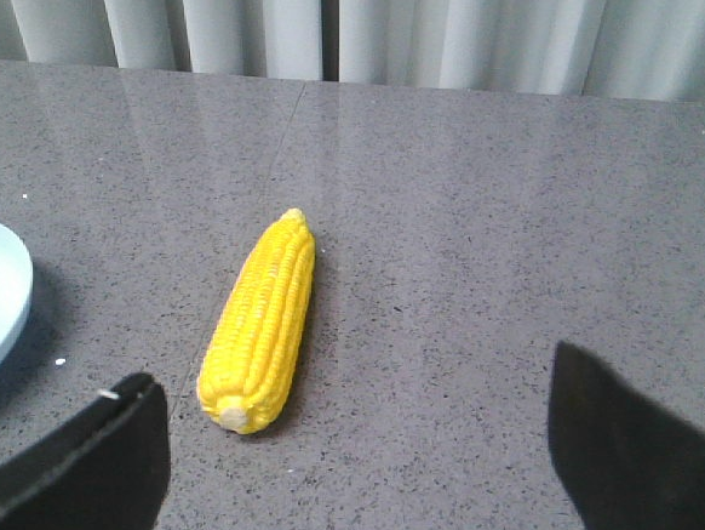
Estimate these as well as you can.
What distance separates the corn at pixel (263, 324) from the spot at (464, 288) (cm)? The corn at pixel (263, 324) and the spot at (464, 288) are 16.2cm apart.
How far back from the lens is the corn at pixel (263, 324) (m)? Measured from the camera, the corn at pixel (263, 324) is 0.328m away.
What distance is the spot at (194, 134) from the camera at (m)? The spot at (194, 134) sits 0.585m from the camera.
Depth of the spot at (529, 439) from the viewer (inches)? The spot at (529, 439) is at a depth of 13.1in.
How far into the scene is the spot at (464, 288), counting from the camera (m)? The range from the camera to the spot at (464, 288) is 0.425m.
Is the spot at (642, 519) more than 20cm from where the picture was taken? No
